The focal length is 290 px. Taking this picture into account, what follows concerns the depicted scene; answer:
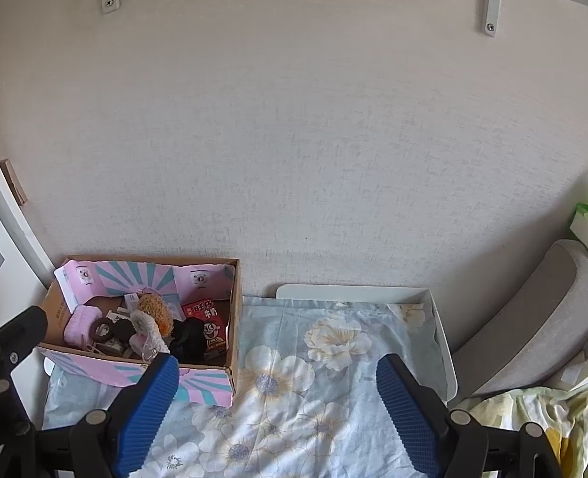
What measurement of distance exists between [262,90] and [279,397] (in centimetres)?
40.3

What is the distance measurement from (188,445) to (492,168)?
1.869 ft

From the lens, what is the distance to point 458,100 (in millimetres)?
268

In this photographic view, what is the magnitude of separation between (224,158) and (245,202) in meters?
0.067

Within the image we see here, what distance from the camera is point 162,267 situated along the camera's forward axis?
1.324 feet

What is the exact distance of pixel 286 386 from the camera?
39.5 cm

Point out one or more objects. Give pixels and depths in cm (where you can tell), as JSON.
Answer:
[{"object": "small table", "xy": [441, 331]}, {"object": "flowered cloth", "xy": [285, 411], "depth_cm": 36.6}]

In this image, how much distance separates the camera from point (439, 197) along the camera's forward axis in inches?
13.81

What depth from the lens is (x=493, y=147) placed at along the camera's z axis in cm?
29.7

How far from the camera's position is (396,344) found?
45.7cm

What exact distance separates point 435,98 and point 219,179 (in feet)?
0.899

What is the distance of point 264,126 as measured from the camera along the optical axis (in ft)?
0.974

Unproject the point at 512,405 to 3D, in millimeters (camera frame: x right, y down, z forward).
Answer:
(562, 386, 477)

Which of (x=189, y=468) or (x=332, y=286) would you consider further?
(x=332, y=286)

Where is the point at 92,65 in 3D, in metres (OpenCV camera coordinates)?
(-0.226, -0.214, 0.229)

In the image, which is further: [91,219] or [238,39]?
[91,219]

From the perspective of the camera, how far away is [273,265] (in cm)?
44.3
